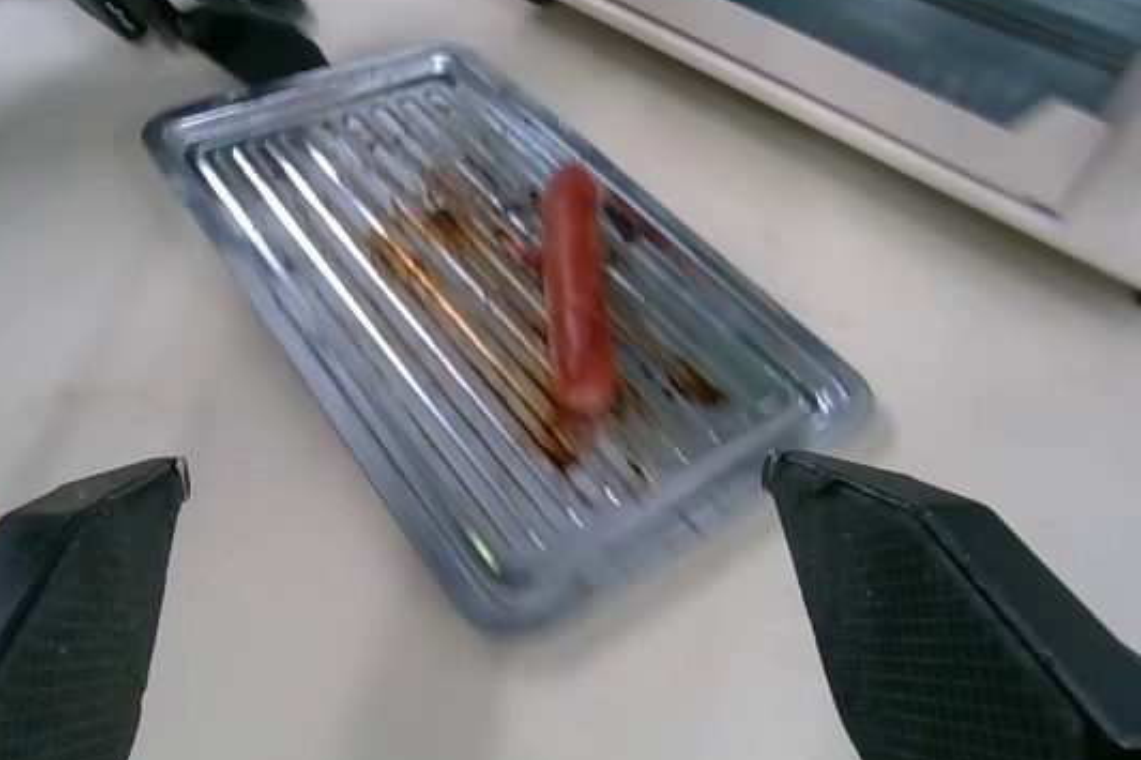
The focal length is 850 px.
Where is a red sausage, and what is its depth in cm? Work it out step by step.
Location: (572, 247)
Opposite edges: (545, 294), (605, 288)
Size in pixels = √((605 − 545)² + (294 − 288)²) = 60 px
True size ≈ 1.9 cm
Distance = focal length × true size ÷ size in pixels = 850 × 1.9 ÷ 60 = 26.9 cm
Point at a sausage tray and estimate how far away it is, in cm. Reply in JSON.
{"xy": [367, 193], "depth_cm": 30.3}
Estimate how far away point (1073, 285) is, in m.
0.281
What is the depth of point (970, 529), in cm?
7.3
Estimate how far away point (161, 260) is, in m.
0.291
